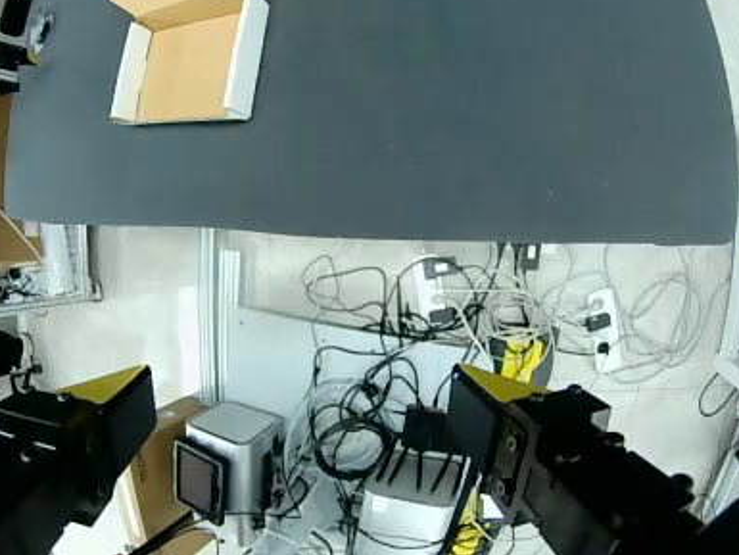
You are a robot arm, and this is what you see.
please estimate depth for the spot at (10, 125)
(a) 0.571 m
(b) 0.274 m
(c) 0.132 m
(a) 0.571 m
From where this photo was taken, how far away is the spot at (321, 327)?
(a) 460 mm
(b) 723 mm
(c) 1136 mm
(c) 1136 mm
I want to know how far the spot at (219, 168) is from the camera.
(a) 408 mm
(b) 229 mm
(a) 408 mm
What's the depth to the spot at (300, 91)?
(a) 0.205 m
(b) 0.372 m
(b) 0.372 m
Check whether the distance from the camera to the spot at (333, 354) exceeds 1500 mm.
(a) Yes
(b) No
(b) No
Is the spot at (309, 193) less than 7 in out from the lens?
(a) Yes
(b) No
(b) No
